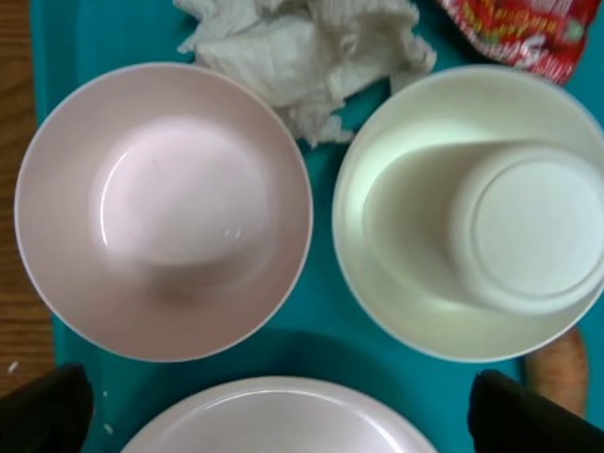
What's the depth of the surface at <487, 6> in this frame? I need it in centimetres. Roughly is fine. 21 cm
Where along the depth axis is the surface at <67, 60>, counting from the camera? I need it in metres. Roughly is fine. 0.21 m
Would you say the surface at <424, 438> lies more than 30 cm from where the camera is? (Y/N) N
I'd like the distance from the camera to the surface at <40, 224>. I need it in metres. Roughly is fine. 0.18 m
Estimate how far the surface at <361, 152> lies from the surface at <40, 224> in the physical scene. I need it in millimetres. 135 mm
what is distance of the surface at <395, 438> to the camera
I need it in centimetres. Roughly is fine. 22 cm
